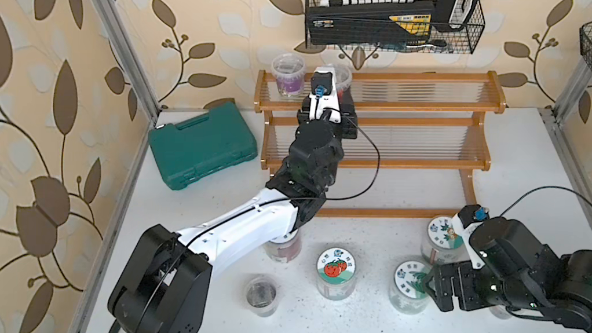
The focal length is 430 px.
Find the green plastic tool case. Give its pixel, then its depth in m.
(203, 147), 1.115 m
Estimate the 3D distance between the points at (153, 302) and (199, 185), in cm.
61.3
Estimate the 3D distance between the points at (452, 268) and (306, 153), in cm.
27.3
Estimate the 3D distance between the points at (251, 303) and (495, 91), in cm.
63.5
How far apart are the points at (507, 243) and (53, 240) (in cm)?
84.1
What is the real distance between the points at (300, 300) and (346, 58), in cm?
61.4
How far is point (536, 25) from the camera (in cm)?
105.0
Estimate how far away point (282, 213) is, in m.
0.605
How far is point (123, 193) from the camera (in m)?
1.117
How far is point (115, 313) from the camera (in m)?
0.490
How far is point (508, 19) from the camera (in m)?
1.036
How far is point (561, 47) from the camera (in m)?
1.085
